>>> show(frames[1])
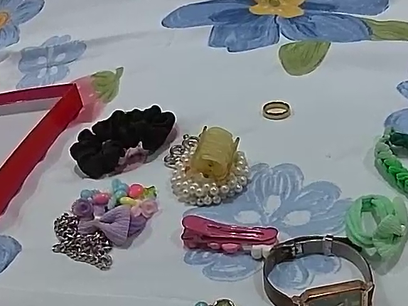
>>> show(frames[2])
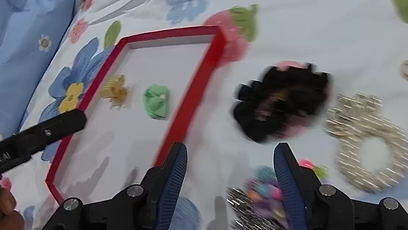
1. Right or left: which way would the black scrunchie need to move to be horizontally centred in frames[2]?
left
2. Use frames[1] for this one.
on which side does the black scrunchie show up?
left
